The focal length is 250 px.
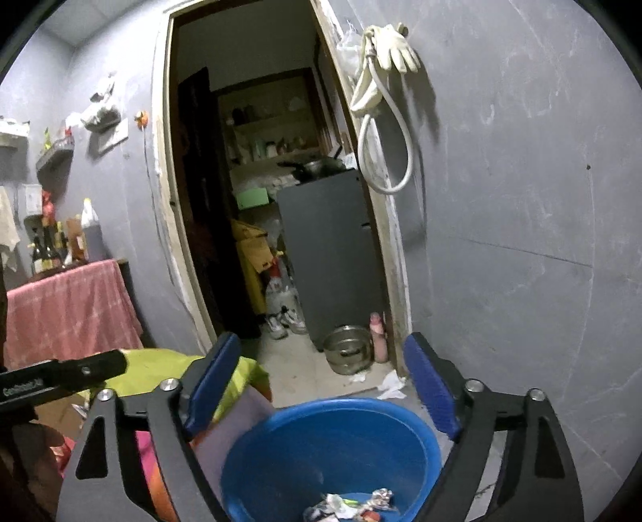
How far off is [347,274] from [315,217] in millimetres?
301

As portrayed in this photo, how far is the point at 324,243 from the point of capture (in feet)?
3.68

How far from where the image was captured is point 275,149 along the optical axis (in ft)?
6.10

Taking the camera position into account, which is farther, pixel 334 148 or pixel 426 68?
pixel 334 148

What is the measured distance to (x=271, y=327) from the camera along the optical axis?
61.08 inches

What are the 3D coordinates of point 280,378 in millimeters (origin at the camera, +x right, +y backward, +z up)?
(-181, -1085, -525)

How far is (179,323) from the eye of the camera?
77.1cm

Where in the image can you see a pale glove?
[395,48]

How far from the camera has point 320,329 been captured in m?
1.19

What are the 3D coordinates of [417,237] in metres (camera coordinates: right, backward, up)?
(0.325, -0.762, 0.100)

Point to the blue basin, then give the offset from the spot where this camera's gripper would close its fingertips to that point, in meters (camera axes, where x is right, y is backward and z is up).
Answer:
(257,450), offset (-0.091, -0.151, -0.231)

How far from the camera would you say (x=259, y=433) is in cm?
29.8

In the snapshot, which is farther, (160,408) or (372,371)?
(372,371)

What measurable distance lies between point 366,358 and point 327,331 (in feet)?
0.85

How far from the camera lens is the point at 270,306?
166.4 centimetres

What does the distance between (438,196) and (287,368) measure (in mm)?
1011

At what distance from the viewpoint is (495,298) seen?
0.45 metres

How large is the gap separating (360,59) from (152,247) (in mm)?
908
